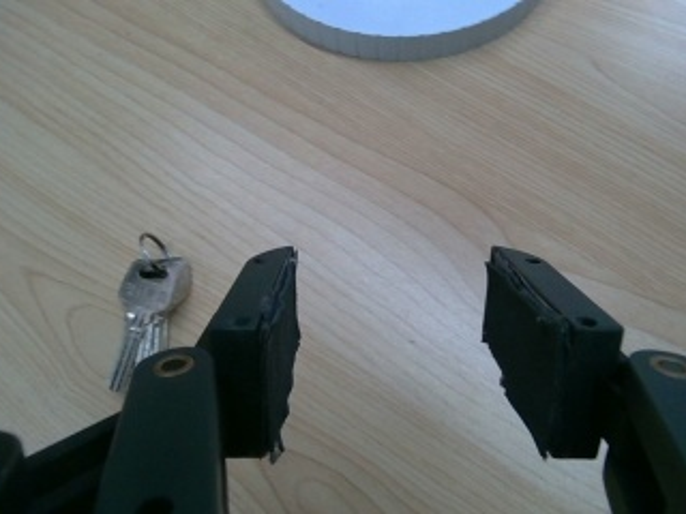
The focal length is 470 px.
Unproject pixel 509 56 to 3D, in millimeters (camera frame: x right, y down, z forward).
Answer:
(81, -98, 225)

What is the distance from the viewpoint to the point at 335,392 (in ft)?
0.582

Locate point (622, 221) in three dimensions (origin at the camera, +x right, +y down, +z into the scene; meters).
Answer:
(0.117, -0.015, 0.191)

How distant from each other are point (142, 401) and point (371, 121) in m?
0.182

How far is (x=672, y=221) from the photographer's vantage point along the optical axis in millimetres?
189

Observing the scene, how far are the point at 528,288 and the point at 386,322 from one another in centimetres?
10.5

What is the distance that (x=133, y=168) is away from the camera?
220 mm

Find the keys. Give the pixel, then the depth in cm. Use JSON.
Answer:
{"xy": [148, 307], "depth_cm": 18.4}

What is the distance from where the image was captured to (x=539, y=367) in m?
0.076

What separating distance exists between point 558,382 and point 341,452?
0.117 metres

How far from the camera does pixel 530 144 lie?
20.7cm

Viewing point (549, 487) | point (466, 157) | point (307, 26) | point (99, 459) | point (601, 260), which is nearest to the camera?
point (99, 459)

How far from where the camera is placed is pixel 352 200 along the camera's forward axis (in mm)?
205

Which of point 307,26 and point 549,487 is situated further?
point 307,26

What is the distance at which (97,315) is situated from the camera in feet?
0.644

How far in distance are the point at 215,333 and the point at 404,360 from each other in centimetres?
11.9

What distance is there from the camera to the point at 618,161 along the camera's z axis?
0.659 ft

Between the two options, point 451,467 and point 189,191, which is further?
point 189,191
